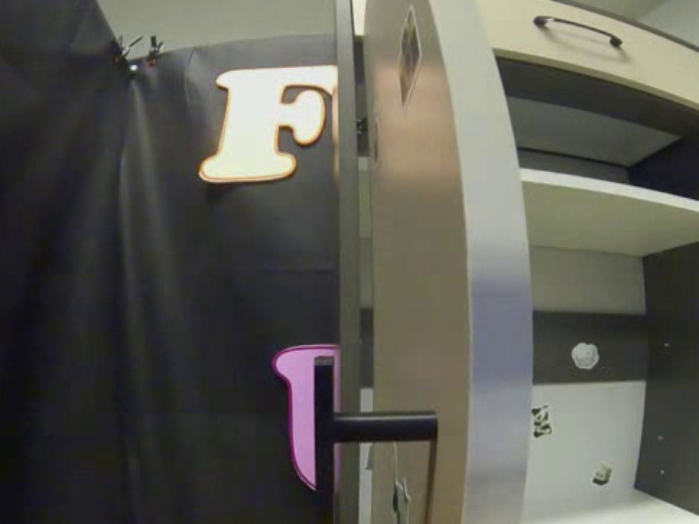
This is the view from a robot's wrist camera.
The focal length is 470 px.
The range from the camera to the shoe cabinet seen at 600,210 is 19.0 inches.
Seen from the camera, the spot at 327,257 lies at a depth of 32.1 inches.
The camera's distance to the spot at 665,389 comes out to 23.2 inches.
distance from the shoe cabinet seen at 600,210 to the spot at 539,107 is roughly 7.4 inches
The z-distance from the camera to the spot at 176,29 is 38.3 inches.
